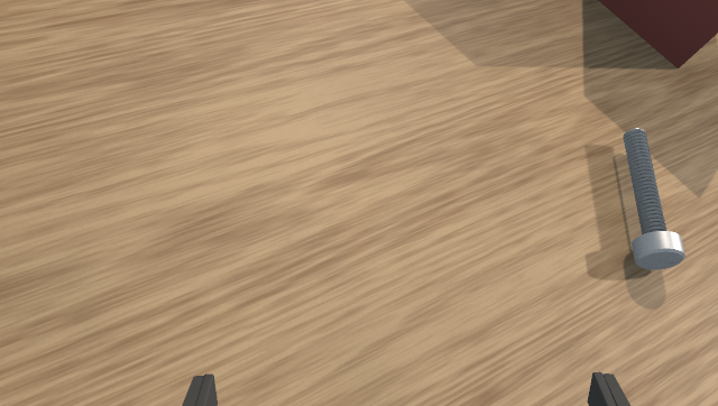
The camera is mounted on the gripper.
In this image, the depth of the bolt at (654, 237) is roughly 219 millimetres.
Point (215, 377) is at a depth of 170 millimetres.
The distance from the camera to point (58, 338) comes out to 163 millimetres.
Between point (467, 310) and point (598, 17), the one that lies farther from the camera is point (598, 17).
Of point (82, 101) and point (596, 250), the more distant from the viewpoint is point (596, 250).
From the viewpoint of this photo, point (85, 36) is 204 millimetres away.
The Euclidean distance from the bolt at (654, 237) to point (85, 36) measures 186 millimetres.
The Euclidean distance from point (82, 101) to point (467, 310) measures 125 millimetres.
